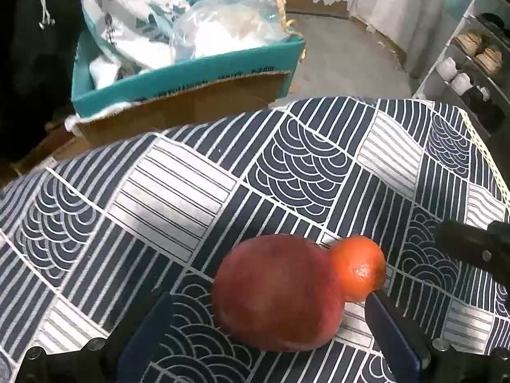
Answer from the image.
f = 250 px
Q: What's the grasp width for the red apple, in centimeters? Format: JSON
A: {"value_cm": 6.4}
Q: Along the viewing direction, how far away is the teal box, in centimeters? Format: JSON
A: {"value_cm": 32.5}
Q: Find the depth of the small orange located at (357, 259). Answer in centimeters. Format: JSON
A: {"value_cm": 14.5}
